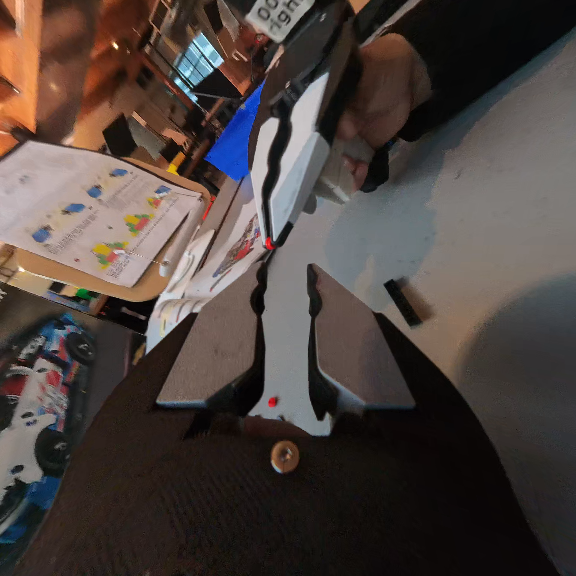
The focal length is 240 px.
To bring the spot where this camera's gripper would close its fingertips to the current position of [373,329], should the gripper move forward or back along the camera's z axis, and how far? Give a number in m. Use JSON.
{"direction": "back", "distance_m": 0.065}

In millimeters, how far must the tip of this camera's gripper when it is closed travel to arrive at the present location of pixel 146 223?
463

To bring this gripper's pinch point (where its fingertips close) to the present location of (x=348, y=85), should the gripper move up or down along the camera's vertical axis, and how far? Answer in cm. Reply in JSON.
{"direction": "up", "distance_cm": 9.7}

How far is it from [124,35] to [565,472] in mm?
7841

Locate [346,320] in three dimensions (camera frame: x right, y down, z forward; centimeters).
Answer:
(2.2, 1.2, 9.1)

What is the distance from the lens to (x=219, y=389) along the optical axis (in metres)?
0.066

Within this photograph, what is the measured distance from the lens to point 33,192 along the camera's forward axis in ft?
1.537

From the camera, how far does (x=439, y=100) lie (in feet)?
0.706

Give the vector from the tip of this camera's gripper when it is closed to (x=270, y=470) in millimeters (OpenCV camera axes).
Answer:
(-3, 51, -104)

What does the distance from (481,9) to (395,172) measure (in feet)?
0.397

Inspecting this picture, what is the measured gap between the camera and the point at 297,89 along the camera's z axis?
0.163 meters

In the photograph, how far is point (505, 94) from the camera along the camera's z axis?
0.206m

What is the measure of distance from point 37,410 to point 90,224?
1.040 ft

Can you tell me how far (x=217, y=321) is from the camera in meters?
0.090

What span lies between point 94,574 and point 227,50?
3.973 m

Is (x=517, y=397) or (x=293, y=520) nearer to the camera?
(x=293, y=520)

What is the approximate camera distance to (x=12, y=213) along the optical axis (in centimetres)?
43.3

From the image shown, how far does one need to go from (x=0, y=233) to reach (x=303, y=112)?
1.823ft

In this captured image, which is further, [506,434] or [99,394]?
[99,394]

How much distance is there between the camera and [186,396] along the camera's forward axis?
0.065 meters

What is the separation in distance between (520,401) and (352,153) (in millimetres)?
194

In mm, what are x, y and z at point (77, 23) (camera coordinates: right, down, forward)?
(-3127, -3928, 3585)

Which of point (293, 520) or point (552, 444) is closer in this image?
point (293, 520)

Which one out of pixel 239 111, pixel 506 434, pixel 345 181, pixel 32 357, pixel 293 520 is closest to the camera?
pixel 293 520

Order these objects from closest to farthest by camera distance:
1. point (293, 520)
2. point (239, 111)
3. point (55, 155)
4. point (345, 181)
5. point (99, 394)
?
point (293, 520) < point (345, 181) < point (99, 394) < point (55, 155) < point (239, 111)

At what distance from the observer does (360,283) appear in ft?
0.690

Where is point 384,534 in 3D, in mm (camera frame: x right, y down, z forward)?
(16, 41, 40)
